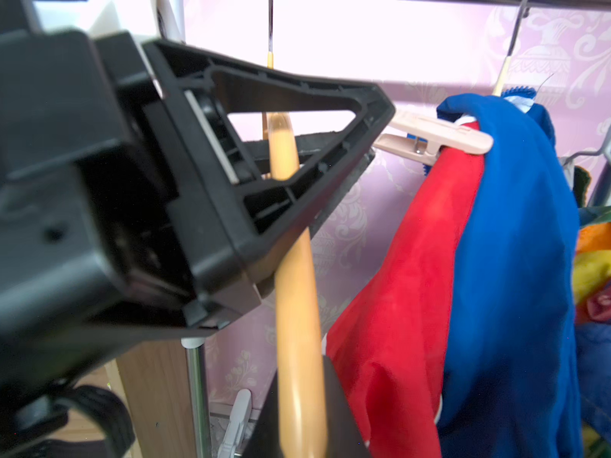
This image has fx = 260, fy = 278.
From where the picture was taken, point (199, 64) is about 7.1 cm away.
Relative to the camera, point (97, 365) sits at a depth of 6.6 cm.
The depth of point (274, 40) is 36.4 cm.
Along the camera's viewing axis, point (317, 380) is 6.3 cm out.
The range from the camera to point (256, 392) is 60.1 cm.
